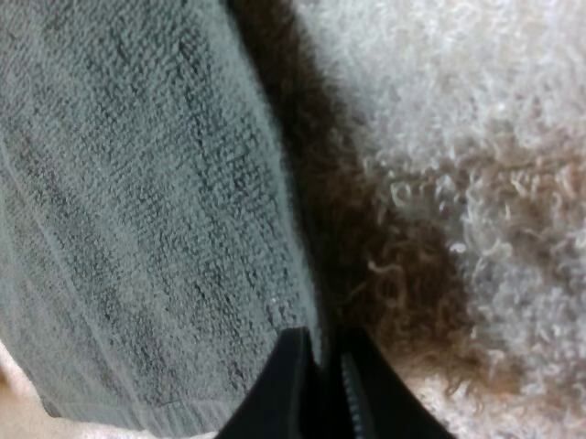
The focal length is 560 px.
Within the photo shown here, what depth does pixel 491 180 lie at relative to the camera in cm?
9.3

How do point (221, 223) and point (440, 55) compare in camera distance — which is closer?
point (440, 55)

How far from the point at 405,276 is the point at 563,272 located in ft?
0.101

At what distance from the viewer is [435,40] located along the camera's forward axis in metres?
0.088

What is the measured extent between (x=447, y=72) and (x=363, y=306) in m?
0.053

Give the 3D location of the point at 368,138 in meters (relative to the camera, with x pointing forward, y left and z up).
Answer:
(0.104, -0.013, 0.017)

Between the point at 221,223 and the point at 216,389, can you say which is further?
the point at 216,389

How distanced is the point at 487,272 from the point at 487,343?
16 millimetres

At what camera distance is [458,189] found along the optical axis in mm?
97

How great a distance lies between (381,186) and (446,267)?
0.78 inches

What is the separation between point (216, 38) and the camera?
11.5cm

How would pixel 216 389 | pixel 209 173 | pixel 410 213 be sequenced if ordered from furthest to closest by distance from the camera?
pixel 216 389 → pixel 209 173 → pixel 410 213

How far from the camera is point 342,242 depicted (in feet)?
0.384

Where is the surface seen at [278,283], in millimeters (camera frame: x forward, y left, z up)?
(130, 5, -13)

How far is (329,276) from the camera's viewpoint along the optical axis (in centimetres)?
12.3

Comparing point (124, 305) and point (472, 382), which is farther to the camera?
point (124, 305)

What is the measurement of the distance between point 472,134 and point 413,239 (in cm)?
2.5

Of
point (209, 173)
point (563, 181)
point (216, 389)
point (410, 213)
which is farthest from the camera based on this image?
point (216, 389)

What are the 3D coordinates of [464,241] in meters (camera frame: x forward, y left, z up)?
(0.101, -0.030, -0.003)

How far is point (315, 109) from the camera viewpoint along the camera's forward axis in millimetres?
109

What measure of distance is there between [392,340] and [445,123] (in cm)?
5.0

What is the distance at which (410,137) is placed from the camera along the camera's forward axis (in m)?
0.098

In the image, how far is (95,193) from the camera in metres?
0.173
